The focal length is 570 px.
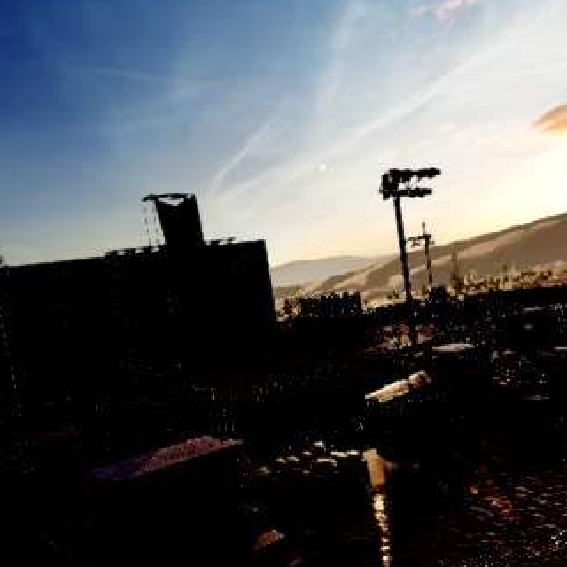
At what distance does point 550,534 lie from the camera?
1524 cm

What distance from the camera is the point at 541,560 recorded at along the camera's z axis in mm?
13981

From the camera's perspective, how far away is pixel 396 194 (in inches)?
964

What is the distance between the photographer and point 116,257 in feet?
143

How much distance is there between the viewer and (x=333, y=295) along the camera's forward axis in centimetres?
6184

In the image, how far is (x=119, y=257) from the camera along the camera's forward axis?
4392 centimetres

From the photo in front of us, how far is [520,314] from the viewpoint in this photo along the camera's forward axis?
70.2m

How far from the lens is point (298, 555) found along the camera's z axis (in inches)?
567

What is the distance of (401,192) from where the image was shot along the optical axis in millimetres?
24387
